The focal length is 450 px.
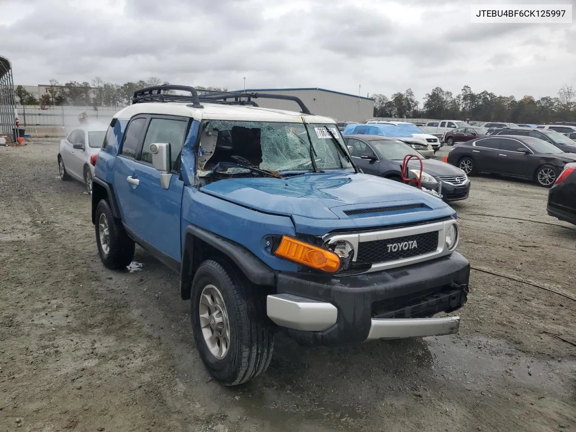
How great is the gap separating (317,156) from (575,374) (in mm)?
2871

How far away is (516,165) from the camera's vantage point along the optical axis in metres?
14.6

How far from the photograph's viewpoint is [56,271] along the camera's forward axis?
556 cm

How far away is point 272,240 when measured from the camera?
9.48 ft

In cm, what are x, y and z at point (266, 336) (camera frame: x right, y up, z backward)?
(-15, -81, -300)

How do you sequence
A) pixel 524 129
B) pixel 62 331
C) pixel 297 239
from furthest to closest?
pixel 524 129, pixel 62 331, pixel 297 239

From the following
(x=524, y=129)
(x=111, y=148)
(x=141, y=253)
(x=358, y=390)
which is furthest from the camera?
(x=524, y=129)

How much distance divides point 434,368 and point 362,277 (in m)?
1.36

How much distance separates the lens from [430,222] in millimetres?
3273

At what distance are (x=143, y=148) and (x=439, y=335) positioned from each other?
10.9 feet

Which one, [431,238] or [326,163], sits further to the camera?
[326,163]

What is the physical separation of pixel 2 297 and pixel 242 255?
131 inches

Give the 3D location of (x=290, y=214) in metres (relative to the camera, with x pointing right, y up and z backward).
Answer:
(0.02, 0.01, -2.87)

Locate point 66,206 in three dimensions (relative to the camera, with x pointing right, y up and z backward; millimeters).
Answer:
(-4608, 192, -9273)

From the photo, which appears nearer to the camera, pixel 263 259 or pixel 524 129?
pixel 263 259

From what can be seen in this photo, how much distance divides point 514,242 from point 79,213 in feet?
26.0

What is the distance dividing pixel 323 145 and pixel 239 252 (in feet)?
6.22

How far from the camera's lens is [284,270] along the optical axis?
2848 millimetres

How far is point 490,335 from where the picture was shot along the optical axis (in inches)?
167

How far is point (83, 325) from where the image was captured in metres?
4.21

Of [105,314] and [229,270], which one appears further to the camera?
[105,314]

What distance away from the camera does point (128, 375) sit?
11.2 ft

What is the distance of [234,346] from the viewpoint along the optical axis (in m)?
3.00
